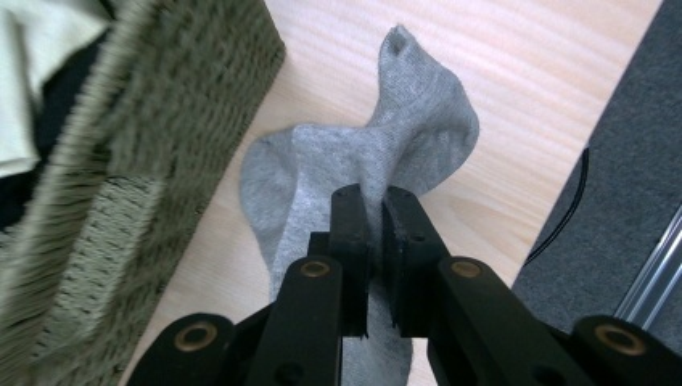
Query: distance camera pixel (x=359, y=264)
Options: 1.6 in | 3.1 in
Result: 3.1 in
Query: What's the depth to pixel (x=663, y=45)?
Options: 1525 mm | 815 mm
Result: 815 mm
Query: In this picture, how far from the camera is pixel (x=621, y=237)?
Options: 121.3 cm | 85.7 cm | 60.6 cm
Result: 85.7 cm
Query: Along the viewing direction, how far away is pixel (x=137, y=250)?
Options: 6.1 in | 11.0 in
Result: 6.1 in
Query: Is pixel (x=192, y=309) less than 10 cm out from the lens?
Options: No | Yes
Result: No
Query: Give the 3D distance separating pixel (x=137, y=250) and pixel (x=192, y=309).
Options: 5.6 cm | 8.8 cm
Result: 8.8 cm
